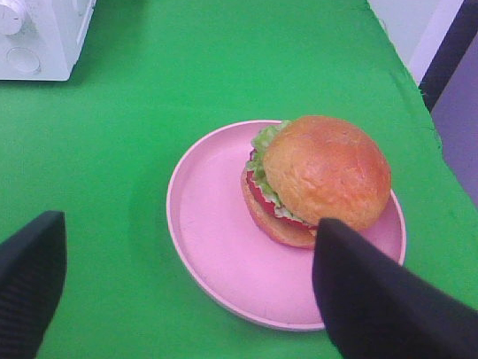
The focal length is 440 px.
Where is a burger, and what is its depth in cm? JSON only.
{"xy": [322, 178], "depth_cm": 32.8}
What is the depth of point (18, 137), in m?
0.47
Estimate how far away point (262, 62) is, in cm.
57.3
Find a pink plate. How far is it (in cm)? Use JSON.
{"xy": [213, 245], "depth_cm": 37.9}
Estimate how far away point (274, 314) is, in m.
0.34
